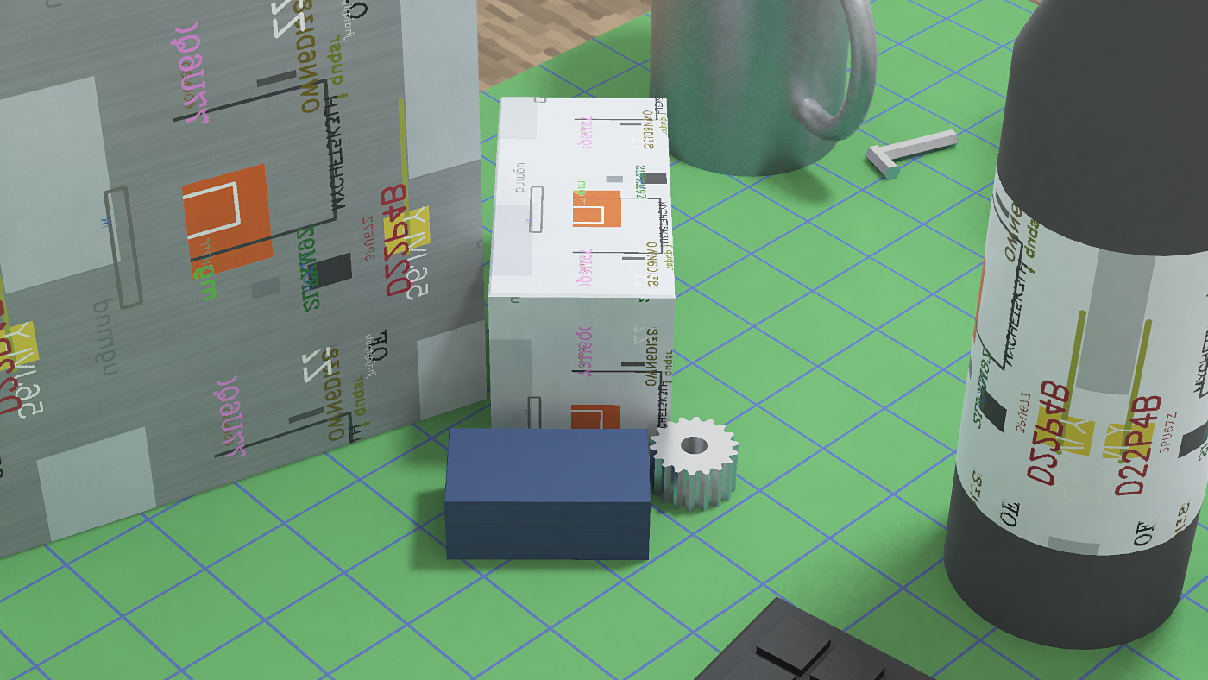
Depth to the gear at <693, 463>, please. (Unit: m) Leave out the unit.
0.762
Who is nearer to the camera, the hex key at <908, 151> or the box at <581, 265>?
box
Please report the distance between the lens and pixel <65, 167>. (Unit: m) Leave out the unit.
0.676
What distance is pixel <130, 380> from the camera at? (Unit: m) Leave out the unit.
0.731
